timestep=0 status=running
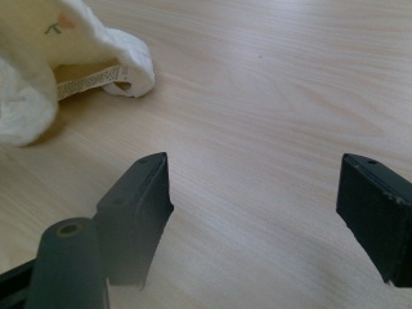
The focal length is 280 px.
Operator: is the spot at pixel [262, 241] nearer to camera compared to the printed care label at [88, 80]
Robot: Yes
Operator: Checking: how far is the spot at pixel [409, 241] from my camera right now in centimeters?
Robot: 6.4cm
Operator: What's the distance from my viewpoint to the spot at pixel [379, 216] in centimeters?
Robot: 7.3cm
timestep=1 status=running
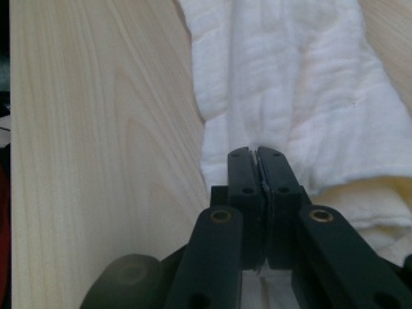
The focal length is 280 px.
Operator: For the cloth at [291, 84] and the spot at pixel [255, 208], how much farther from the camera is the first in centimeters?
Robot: 2.8cm
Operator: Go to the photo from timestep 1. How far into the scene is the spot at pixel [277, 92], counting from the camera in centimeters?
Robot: 10.2cm
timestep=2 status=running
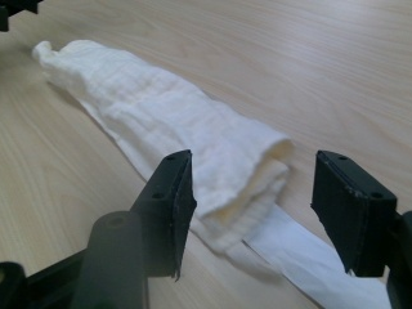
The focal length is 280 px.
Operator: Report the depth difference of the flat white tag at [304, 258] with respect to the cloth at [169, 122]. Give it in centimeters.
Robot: -4.9cm
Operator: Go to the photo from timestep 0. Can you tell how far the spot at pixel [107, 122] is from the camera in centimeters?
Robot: 21.3cm
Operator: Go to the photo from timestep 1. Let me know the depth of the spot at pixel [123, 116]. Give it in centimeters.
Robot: 15.5cm
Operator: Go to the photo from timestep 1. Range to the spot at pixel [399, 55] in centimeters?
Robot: 12.4cm
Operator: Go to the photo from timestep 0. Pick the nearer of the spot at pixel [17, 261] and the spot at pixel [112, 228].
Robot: The spot at pixel [112, 228]
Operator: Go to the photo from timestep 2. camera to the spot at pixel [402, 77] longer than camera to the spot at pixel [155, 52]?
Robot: No
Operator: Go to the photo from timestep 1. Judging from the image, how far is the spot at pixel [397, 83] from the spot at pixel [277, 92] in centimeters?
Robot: 6.2cm
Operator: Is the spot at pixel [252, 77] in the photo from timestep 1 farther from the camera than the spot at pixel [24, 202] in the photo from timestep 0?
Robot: No
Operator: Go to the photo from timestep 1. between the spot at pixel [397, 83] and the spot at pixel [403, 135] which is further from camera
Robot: The spot at pixel [397, 83]
